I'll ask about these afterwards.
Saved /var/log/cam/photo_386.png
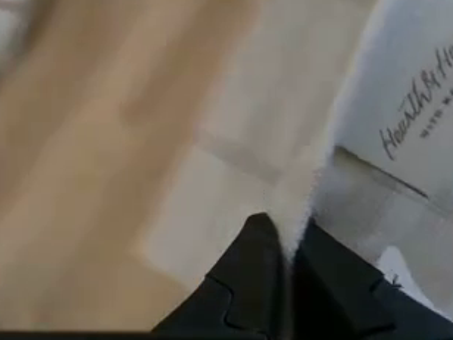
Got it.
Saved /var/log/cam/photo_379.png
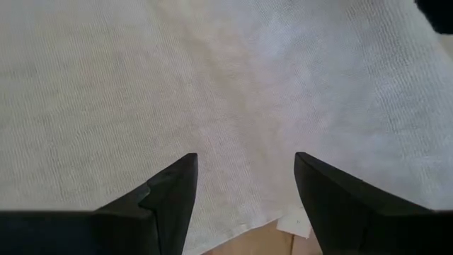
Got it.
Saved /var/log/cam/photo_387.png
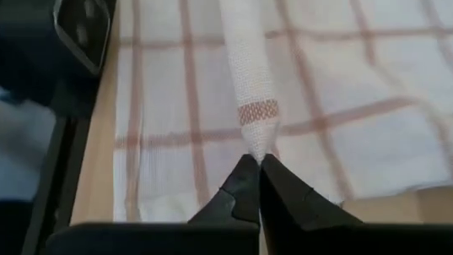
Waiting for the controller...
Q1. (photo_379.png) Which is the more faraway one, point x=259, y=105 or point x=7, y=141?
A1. The farther one is point x=259, y=105.

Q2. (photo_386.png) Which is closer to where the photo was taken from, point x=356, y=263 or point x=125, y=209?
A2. point x=356, y=263

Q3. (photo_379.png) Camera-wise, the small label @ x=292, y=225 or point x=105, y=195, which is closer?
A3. It looks like point x=105, y=195 is nearer.

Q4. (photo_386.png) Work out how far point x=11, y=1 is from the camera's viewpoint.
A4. Roughly 260 mm from the viewpoint.

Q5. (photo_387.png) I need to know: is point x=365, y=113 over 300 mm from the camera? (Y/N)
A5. N

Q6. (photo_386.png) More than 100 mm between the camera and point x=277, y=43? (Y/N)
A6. Y

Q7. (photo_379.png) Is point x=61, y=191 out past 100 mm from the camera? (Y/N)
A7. Y

